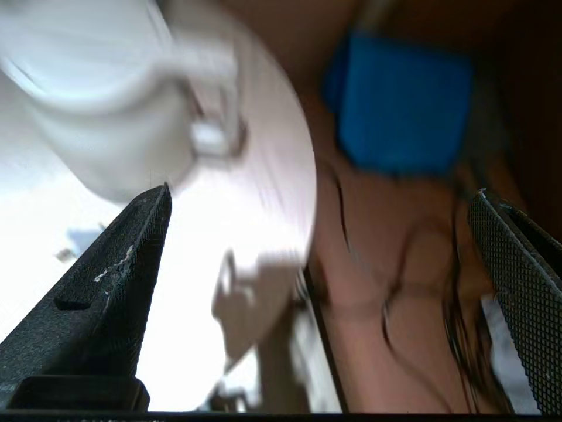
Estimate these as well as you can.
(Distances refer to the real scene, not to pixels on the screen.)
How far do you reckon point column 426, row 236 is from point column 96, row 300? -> About 73.2 centimeters.
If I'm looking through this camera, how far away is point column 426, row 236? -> About 73.1 centimeters.
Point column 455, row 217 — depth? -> About 75.8 centimeters.
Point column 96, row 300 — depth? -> About 7.4 centimeters.
